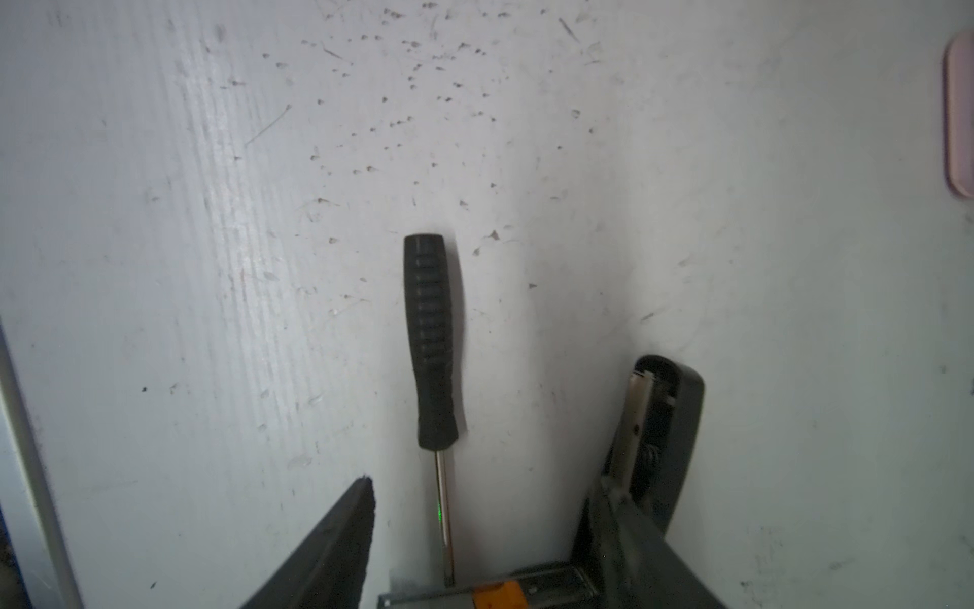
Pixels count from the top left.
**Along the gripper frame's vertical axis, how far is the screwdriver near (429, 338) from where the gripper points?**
up: 2.3 cm

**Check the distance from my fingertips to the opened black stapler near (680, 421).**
about 8.5 cm

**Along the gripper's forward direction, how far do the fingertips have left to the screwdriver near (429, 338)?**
about 3.8 cm

